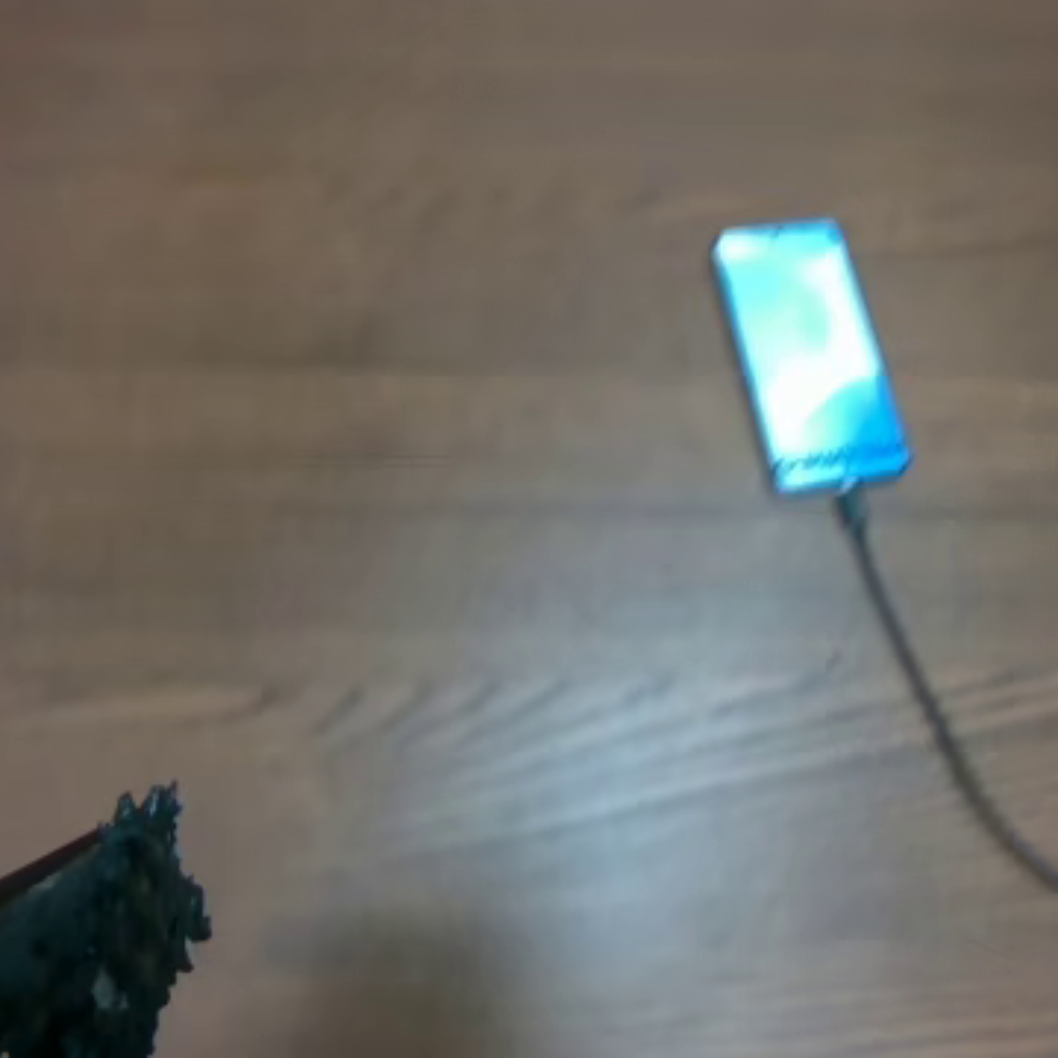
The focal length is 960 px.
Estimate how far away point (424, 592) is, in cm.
45.9
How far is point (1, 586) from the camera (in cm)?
43.9
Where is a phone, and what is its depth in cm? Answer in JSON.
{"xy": [786, 265], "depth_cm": 53.7}
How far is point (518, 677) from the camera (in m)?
0.451
